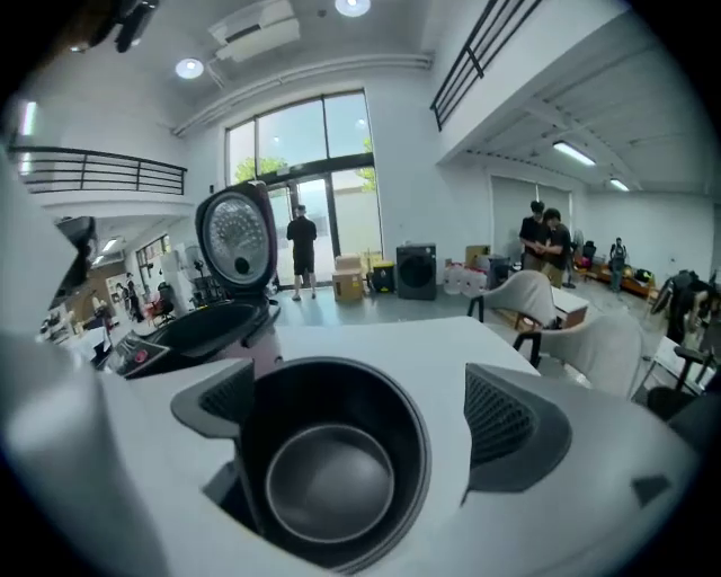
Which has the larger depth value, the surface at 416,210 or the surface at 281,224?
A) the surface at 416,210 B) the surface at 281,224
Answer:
B
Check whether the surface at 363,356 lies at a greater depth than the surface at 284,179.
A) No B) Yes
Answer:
A
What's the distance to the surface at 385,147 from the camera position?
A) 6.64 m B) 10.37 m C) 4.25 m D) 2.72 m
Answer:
D
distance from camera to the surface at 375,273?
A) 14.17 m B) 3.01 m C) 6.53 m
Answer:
B
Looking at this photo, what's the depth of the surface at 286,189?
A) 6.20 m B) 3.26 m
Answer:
B
